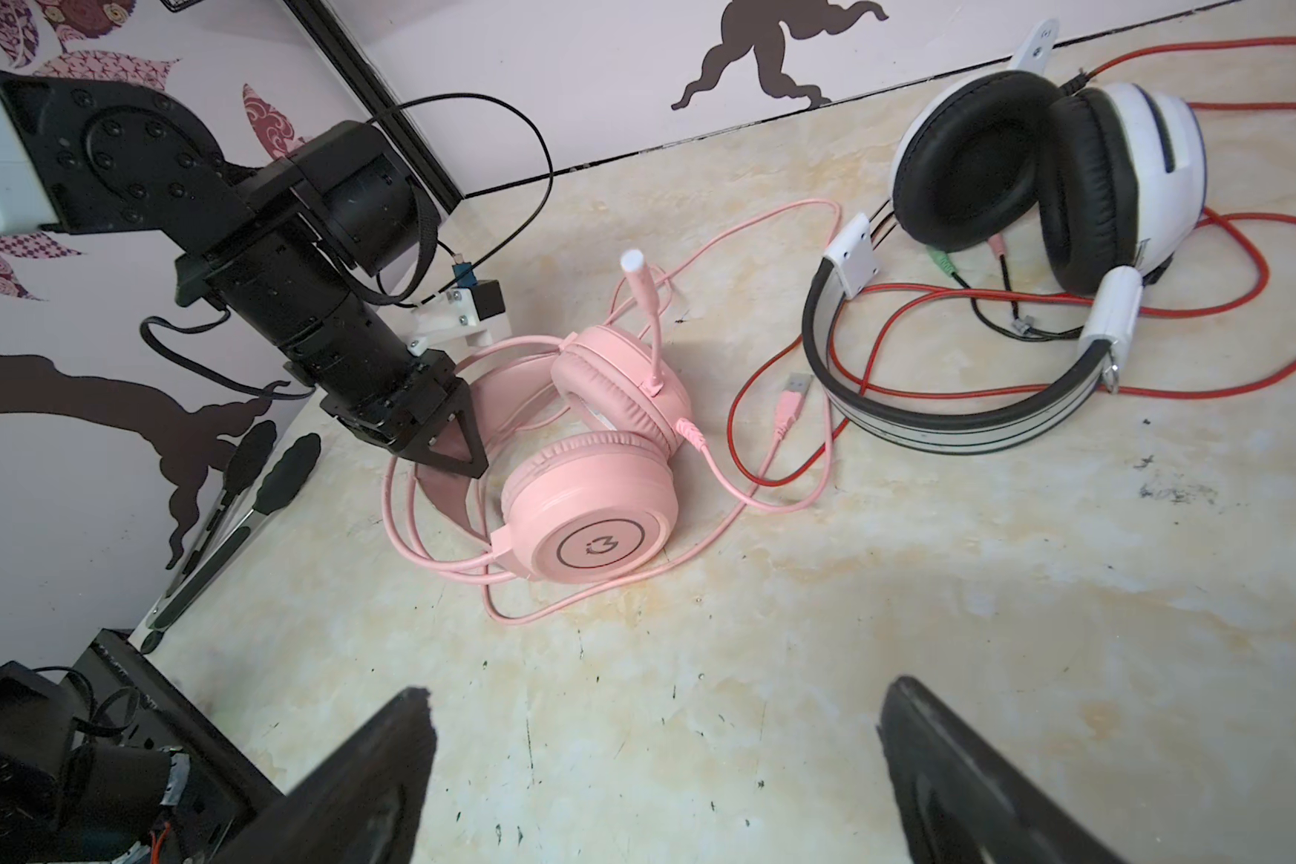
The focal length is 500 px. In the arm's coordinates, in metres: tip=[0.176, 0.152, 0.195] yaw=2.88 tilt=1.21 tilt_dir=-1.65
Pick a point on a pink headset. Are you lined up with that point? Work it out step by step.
Pink headset: at (590, 496)
Spot straight below the gripper: (826, 803)
Error right in the image ≈ -0.081 m
Error up in the image ≈ 0.122 m
Image right, in the arm's axes = (cos(yaw), sin(yaw)) = (cos(2.88), sin(2.88)) = (-0.966, 0.259)
Image up, in the arm's axes = (-sin(yaw), cos(yaw)) = (-0.259, -0.966)
Move = error right × image right + error up × image up = -0.081 × (-0.966, 0.259) + 0.122 × (-0.259, -0.966) = (0.047, -0.139) m
New position = tip + move = (0.176, 0.152) + (0.047, -0.139) = (0.223, 0.013) m
Length of the move = √(0.047² + (-0.139)²) = 0.147 m
Lined up (within 0.02 m)? 0.147 ≥ 0.02, so no
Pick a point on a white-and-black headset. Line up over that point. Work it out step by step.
White-and-black headset: at (1015, 140)
Spot straight below the gripper: (826, 803)
Error right in the image ≈ 0.196 m
Error up in the image ≈ 0.302 m
Image right, in the arm's axes = (cos(yaw), sin(yaw)) = (cos(2.88), sin(2.88)) = (-0.966, 0.259)
Image up, in the arm's axes = (-sin(yaw), cos(yaw)) = (-0.259, -0.966)
Move = error right × image right + error up × image up = 0.196 × (-0.966, 0.259) + 0.302 × (-0.259, -0.966) = (-0.268, -0.241) m
New position = tip + move = (0.176, 0.152) + (-0.268, -0.241) = (-0.092, -0.089) m
Length of the move = √((-0.268)² + (-0.241)²) = 0.360 m
Lined up to begin with (within 0.02 m)? 0.360 ≥ 0.02, so no
